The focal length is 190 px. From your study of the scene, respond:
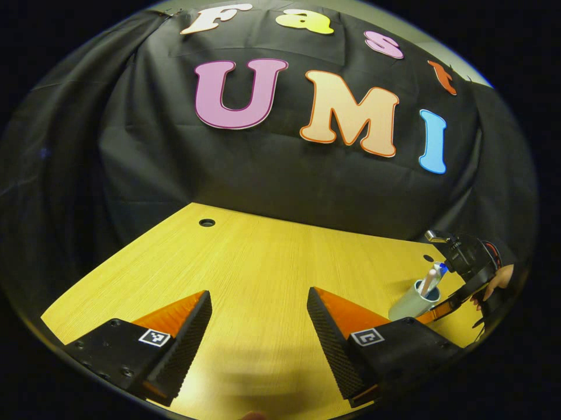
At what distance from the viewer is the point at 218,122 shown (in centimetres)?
54.9

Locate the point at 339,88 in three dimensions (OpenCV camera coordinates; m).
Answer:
(0.212, -0.461, 0.484)

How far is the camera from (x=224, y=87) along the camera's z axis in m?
0.48

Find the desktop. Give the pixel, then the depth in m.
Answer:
(250, 262), 0.462 m

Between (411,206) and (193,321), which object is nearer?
(193,321)

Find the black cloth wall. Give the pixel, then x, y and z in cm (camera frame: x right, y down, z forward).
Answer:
(250, 175), at (-10.6, -14.0, 65.5)

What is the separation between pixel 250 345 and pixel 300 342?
89 mm

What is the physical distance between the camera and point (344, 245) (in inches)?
25.33

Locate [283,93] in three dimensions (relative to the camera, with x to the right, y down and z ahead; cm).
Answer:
(2.2, -43.2, 50.2)

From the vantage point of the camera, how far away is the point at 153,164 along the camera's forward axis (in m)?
0.62

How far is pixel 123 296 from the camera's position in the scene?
0.748ft

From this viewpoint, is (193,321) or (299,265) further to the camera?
(299,265)

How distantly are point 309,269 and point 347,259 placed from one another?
0.509ft

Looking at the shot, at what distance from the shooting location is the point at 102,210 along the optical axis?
626 millimetres

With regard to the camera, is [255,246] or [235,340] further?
[255,246]

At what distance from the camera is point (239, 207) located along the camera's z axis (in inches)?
28.40

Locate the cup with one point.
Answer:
[412, 302]

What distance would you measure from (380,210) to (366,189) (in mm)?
130

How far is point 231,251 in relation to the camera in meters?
0.49

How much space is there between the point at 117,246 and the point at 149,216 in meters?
0.34
